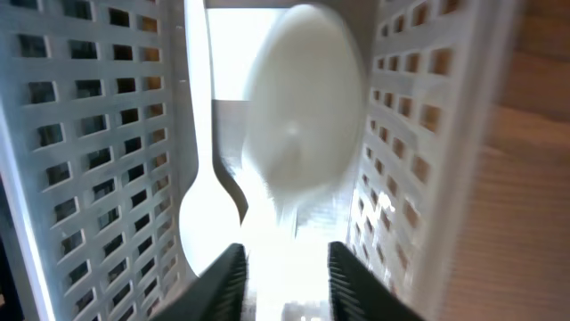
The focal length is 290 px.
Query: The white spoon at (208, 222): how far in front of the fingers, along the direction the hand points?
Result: 6.5 cm.
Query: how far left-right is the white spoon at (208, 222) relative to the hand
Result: Left by 4.3 cm.
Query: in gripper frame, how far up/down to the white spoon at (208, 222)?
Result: Down by 3.2 cm.
